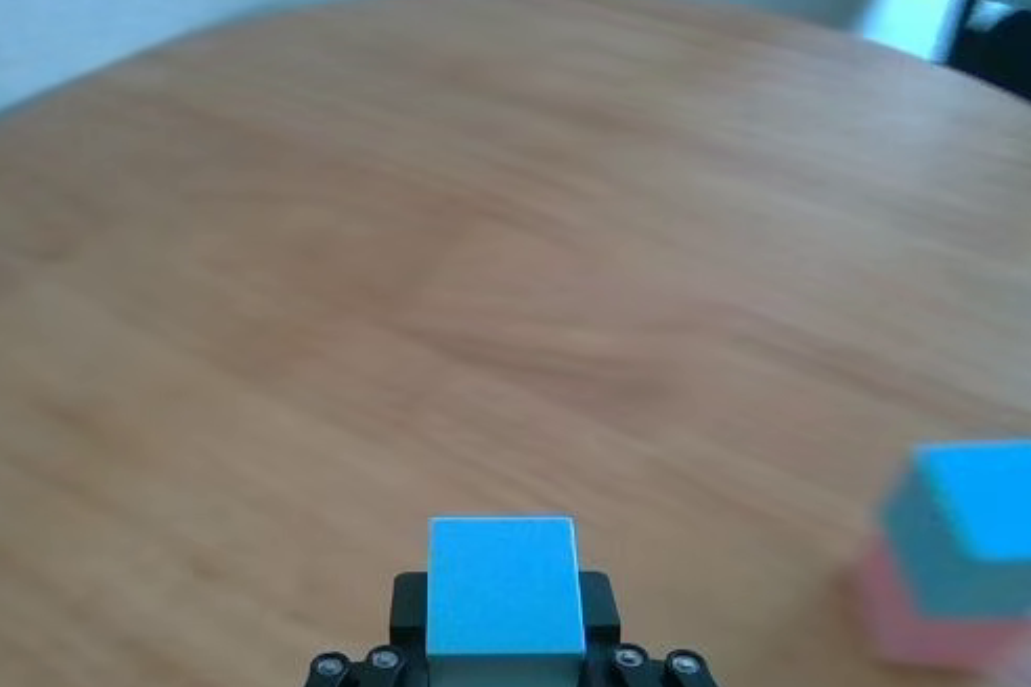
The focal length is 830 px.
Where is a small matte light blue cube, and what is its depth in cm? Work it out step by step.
Location: (506, 639)
Edges: (428, 612), (581, 612)
Size in the image = 581 − 428 = 153 px
Real size ≈ 2.9 cm
Distance from the camera = focal length × real size ÷ size in the image = 830 × 2.9 ÷ 153 = 15.7 cm
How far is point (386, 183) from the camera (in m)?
0.362
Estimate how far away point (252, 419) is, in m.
0.278
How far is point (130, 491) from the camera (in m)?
0.261
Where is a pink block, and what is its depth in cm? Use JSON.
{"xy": [956, 644], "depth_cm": 20.6}
